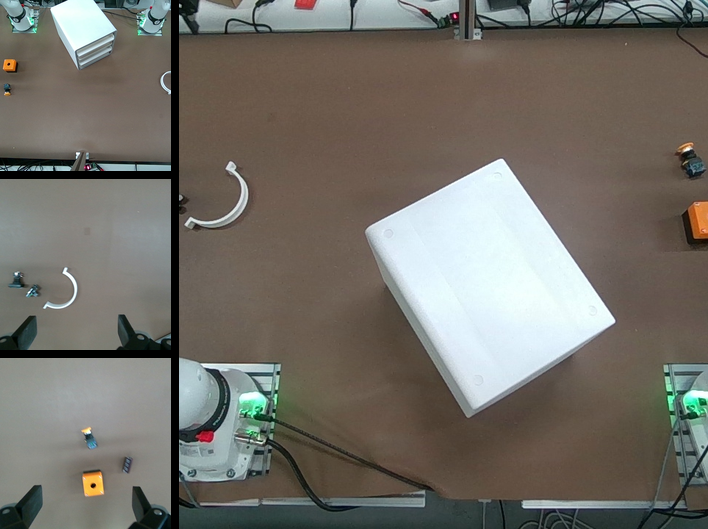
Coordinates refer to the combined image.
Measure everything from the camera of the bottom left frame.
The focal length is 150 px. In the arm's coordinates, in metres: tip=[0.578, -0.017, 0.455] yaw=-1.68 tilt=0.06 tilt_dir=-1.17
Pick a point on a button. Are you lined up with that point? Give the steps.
Button: at (89, 438)
Going straight down, the gripper lands at: (88, 440)
Offset right in the picture ≈ 0.003 m
Offset up in the picture ≈ 0.007 m
Picture right, in the arm's axes = (cos(yaw), sin(yaw)) = (cos(-1.68), sin(-1.68)) = (-0.109, -0.994)
Picture up, in the arm's axes = (-sin(yaw), cos(yaw)) = (0.994, -0.109)
Move = offset right × picture right + offset up × picture up = 0.003 × (-0.109, -0.994) + 0.007 × (0.994, -0.109) = (0.007, -0.004) m
Goal = tip + move = (0.578, -0.017) + (0.007, -0.004) = (0.585, -0.021) m
Length of the move = √(0.007² + (-0.004)²) = 0.008 m
Lined up (within 0.02 m)? 0.008 < 0.02, so yes
